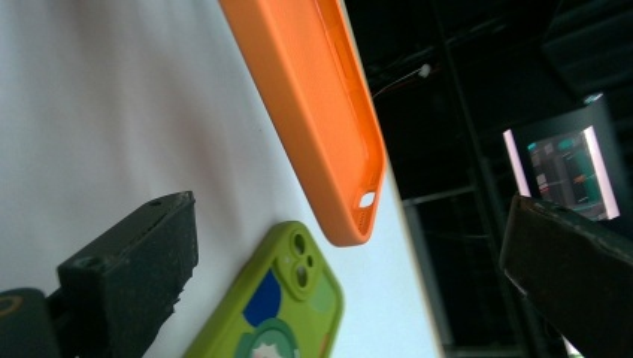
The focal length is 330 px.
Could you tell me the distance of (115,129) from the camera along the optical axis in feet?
0.429

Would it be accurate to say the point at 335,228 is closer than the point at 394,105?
Yes

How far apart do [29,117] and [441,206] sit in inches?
70.10

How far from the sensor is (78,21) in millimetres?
129

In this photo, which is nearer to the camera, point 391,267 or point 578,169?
point 391,267

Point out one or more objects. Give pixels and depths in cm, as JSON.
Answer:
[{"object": "green phone case", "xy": [276, 313], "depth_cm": 17.0}]

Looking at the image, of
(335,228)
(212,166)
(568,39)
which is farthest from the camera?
(568,39)

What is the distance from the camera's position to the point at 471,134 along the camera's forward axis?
107.3cm

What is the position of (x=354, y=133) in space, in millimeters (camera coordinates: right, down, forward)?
(18, -22, 155)

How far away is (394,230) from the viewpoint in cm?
42.0

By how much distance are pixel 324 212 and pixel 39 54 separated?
0.376 ft

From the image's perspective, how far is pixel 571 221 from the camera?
0.069 metres

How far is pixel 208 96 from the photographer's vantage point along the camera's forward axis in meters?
0.182

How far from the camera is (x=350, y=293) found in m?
0.270

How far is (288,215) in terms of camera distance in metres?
0.222

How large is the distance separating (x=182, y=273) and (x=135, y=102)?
0.315 feet

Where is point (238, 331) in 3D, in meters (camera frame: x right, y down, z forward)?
(-0.035, 0.069, 0.145)

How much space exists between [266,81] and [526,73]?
1.769m
